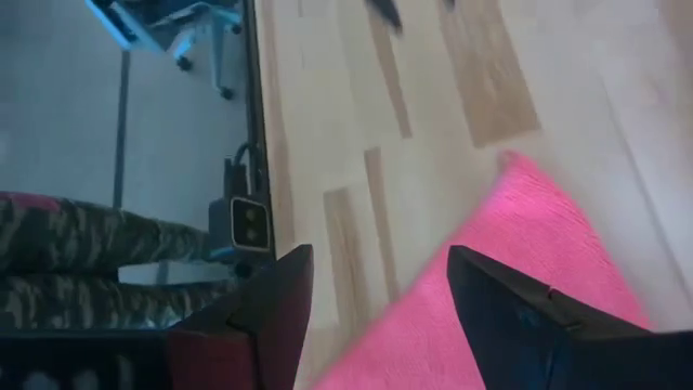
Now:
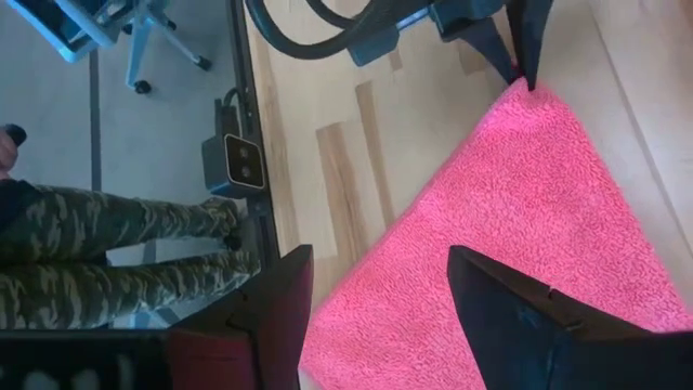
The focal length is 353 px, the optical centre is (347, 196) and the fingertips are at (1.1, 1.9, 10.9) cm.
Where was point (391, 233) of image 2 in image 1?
[393, 311]
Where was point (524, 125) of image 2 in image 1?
[528, 210]
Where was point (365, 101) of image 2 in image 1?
[373, 167]
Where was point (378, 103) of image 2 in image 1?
[385, 171]
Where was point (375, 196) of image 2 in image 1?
[379, 267]
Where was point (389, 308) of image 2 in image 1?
[386, 389]
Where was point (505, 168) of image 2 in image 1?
[508, 252]
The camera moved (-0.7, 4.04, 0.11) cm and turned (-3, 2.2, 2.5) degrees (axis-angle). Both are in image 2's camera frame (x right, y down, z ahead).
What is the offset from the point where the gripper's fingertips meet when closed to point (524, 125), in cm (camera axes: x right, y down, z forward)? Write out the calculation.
In image 1: (528, 210)
Lens distortion: small
Corrected for the turn = (528, 210) rotated by (3, -2.2, -2.5) degrees = (511, 184)
Disparity in y = 184 - 125 = 59 px
Pixels from centre = 184 - 196 = -12 px
Depth = (focal length * move down - pixels from centre * move ahead) / disparity = (353 * 4.04 - (-12) * 0.11) / 59 = (1426.12 - (-1.32)) / 59 = 1427.44 / 59 = 24.2 cm
Right of the camera ≈ 12.3 cm
Down from the camera ≈ -5.0 cm
Offset = (right, down, depth) - fingertips = (12.3, -5.0, 24.2) - (1.1, 1.9, 10.9) = (11.2, -6.9, 13.3) cm
If I closed now, would that point be between the fingertips? no
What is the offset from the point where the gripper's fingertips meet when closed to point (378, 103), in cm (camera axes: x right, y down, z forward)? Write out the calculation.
In image 1: (385, 171)
Lens distortion: small
Corrected for the turn = (385, 171) rotated by (3, -2.2, -2.5) degrees = (370, 151)
Disparity in y = 151 - 103 = 48 px
Pixels from centre = 151 - 196 = -45 px
Depth = (focal length * move down - pixels from centre * move ahead) / disparity = (353 * 4.04 - (-45) * 0.11) / 48 = (1426.12 - (-4.95)) / 48 = 1431.07 / 48 = 29.8 cm
Right of the camera = (x - centre x) * depth / focal length = (378 - 347) * 29.8 / 353 = 2.6 cm
Down from the camera = (y - centre y) * depth / focal length = (103 - 196) * 29.8 / 353 = -7.9 cm
Offset = (right, down, depth) - fingertips = (2.6, -7.9, 29.8) - (1.1, 1.9, 10.9) = (1.5, -9.8, 18.9) cm
If I closed now, would that point be between the fingertips? no
